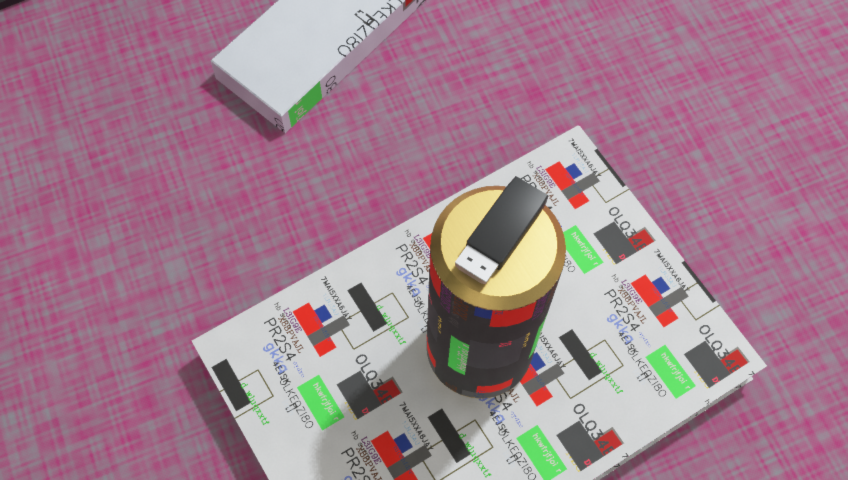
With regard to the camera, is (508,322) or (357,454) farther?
(357,454)

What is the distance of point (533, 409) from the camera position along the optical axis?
51.6 centimetres

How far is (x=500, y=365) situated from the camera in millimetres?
466

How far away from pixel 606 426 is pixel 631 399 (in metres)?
0.019

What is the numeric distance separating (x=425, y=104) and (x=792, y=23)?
0.760ft

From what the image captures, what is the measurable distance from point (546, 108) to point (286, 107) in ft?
0.495

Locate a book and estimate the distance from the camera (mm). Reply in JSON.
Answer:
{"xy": [581, 390], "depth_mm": 520}

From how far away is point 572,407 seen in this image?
517 millimetres

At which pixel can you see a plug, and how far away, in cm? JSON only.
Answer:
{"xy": [501, 230], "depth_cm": 39.9}

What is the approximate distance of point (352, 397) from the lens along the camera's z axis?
0.518 metres

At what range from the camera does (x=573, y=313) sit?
21.13 inches

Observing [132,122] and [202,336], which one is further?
[132,122]

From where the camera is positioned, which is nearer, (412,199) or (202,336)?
(202,336)

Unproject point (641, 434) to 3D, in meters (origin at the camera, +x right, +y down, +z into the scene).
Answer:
(0.106, 0.095, 0.512)

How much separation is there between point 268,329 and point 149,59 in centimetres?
19.8

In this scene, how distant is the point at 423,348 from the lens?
1.733 feet

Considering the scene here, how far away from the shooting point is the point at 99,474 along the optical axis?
52.5 centimetres

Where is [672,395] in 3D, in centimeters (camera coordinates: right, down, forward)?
(12.3, 7.7, 52.0)

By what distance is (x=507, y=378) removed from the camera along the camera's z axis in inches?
19.33
